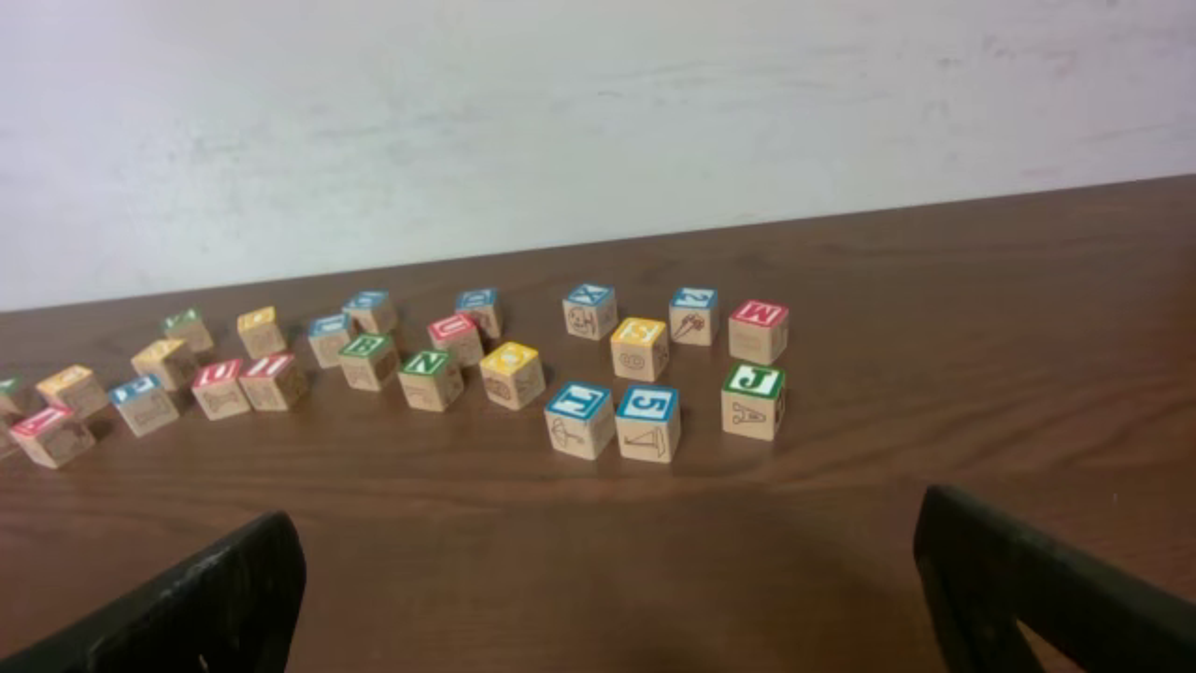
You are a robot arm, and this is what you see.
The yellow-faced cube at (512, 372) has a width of 39 millimeters.
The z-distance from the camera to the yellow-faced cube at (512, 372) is 385 millimeters.
